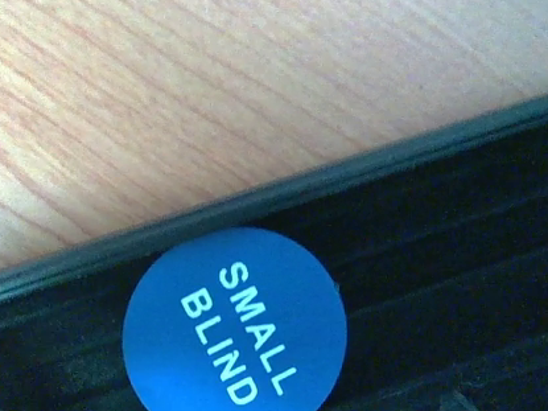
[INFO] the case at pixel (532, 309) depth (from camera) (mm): 141
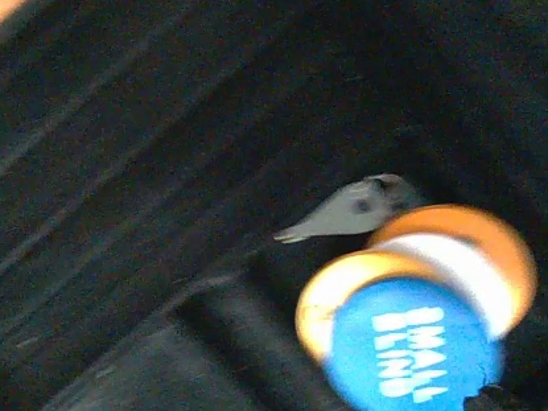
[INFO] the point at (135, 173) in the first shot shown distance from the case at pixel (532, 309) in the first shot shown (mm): 109
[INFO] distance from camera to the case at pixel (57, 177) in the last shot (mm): 166
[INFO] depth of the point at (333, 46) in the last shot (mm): 173
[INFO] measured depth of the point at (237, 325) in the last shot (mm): 169
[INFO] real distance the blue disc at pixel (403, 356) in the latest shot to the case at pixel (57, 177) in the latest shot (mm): 123
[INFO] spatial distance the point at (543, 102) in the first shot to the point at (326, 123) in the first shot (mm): 50
